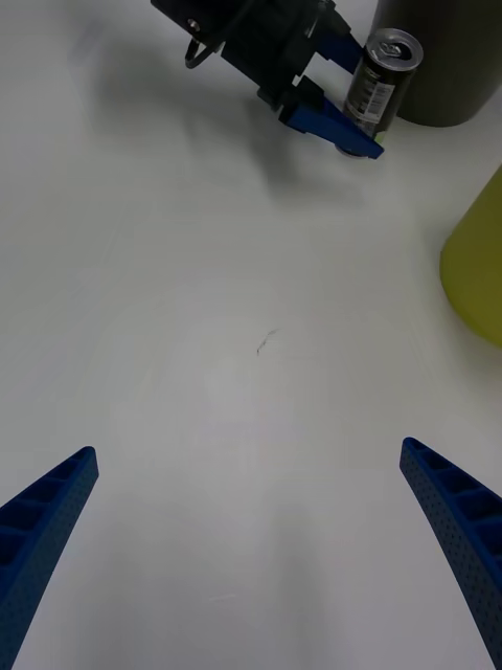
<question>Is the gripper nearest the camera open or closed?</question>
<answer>Open</answer>
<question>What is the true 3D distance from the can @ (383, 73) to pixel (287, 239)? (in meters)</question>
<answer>approximately 0.157 m</answer>
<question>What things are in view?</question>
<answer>Can, robot arm, blue gripper fingers, yellow-green object, dark container, white table</answer>
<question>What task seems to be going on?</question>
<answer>Robot arm grasping a can</answer>
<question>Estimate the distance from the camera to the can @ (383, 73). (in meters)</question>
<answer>approximately 0.342 m</answer>
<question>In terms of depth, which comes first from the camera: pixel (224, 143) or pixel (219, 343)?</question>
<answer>pixel (219, 343)</answer>
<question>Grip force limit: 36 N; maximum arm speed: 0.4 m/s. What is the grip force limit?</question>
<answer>The grip force limit is 36 N.</answer>
